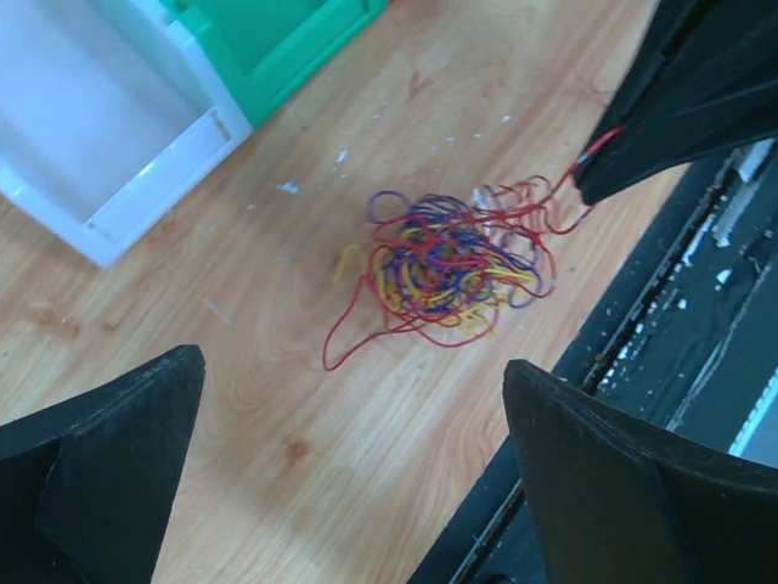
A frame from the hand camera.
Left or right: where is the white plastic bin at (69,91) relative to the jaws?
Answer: left
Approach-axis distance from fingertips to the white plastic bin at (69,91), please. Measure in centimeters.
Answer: 22.1
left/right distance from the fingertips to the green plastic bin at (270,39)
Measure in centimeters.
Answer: 5.5 left
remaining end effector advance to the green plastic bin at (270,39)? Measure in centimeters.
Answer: 24.6
